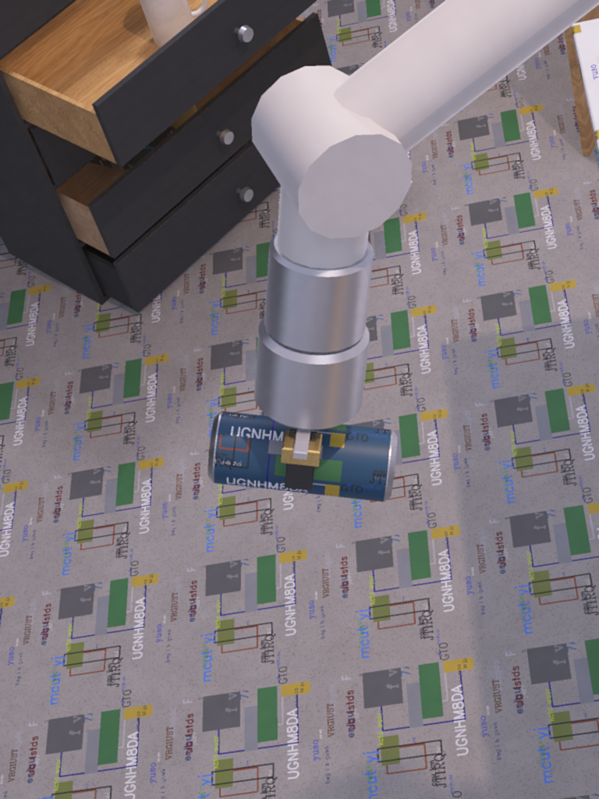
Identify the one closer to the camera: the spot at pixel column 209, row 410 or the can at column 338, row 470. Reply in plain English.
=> The nearer one is the can at column 338, row 470.
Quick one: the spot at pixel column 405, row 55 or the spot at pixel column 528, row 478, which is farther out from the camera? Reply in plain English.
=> The spot at pixel column 528, row 478 is the more distant one.
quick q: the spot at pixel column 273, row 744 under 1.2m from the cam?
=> no
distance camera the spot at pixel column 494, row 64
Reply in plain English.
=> Approximately 1.03m.
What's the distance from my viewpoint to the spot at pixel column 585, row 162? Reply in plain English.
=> Around 3.06m.
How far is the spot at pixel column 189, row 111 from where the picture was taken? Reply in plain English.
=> The camera is 3.12m from the spot at pixel column 189, row 111.
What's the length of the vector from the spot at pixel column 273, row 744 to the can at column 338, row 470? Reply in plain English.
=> About 1.29m.
